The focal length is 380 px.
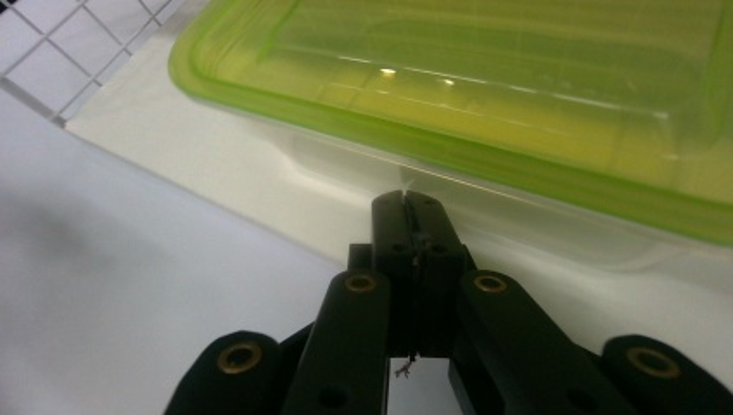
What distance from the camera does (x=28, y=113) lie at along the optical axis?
23.7 cm

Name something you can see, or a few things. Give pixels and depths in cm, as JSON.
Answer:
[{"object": "green lid", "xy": [484, 95], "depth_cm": 14.5}]

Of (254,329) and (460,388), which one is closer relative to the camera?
(460,388)

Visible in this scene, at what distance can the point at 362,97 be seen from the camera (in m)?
0.160

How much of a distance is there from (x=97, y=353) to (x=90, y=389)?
13 millimetres

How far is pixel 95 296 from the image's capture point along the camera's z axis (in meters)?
0.155

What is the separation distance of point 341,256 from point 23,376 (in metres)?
0.137

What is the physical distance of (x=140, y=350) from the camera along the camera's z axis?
0.452 feet

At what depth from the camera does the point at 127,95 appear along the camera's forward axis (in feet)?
0.637

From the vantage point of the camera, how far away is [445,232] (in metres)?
0.082

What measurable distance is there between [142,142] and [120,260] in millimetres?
54

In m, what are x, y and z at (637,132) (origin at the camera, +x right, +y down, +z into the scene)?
(0.083, -0.023, 0.114)

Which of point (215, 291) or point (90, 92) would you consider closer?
point (215, 291)

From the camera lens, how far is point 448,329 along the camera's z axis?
77 millimetres

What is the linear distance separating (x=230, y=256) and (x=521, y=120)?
0.397 feet

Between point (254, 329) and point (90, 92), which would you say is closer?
point (254, 329)

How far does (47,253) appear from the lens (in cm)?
17.3

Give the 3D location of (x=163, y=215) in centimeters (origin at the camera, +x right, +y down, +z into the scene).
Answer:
(-9.1, 0.4, 16.8)
